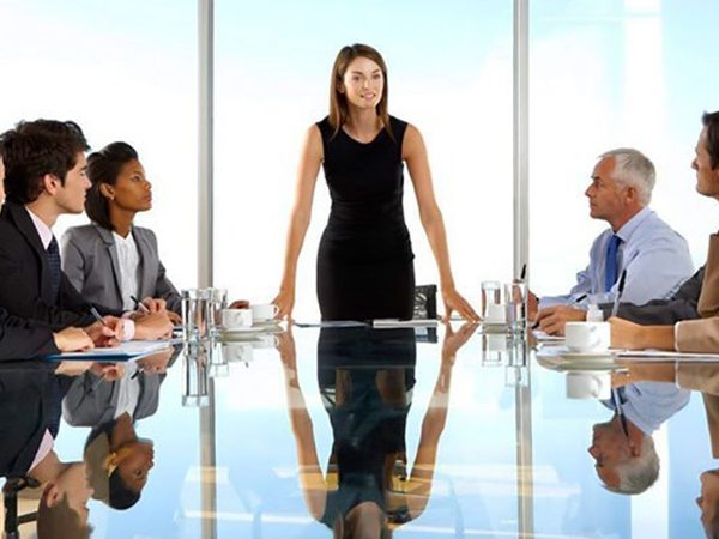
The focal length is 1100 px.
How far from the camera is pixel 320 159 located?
3979 millimetres

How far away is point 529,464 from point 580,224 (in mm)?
5620

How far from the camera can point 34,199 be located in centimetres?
350

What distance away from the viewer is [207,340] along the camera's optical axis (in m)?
2.66

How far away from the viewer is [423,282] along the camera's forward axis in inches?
273

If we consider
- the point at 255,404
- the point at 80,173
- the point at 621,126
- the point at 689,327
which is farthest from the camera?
the point at 621,126

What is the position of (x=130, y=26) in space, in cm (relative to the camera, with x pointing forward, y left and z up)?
(692, 143, 152)

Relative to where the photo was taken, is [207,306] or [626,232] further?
[626,232]

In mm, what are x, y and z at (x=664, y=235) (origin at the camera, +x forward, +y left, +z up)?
(3753, -1045, 117)

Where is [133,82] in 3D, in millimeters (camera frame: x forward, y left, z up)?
(6876, 1403, 1166)

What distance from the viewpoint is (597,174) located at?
4.11 meters

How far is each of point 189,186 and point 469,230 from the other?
172 centimetres

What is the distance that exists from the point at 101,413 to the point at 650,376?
92cm

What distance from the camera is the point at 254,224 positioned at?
681cm

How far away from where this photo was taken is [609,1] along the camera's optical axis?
6.56 meters

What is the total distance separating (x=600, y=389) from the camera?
1.65 metres

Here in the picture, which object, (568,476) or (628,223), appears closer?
(568,476)

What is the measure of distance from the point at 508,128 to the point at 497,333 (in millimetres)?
3778

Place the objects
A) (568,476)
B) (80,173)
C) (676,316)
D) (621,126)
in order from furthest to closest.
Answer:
1. (621,126)
2. (80,173)
3. (676,316)
4. (568,476)

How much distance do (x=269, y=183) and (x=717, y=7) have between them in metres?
2.90

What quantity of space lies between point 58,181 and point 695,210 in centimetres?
421

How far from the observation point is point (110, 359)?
2.25m

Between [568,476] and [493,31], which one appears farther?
[493,31]
